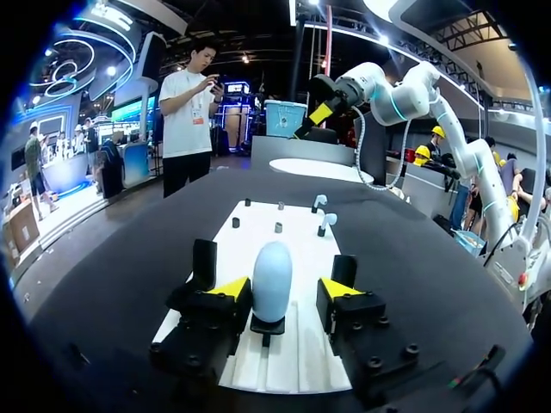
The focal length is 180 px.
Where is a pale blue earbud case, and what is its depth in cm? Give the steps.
Pixel: (272, 277)
Edges: (251, 282), (291, 282)
Apparent size = 291 - 251 = 40 px
Physical size ≈ 2.2 cm
Depth = focal length · physical size / apparent size = 180 · 2.2 / 40 = 9.9 cm
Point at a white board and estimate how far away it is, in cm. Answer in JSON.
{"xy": [297, 249], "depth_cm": 21.0}
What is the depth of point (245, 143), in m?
5.210
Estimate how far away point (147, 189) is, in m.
2.434
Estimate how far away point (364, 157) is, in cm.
113.1
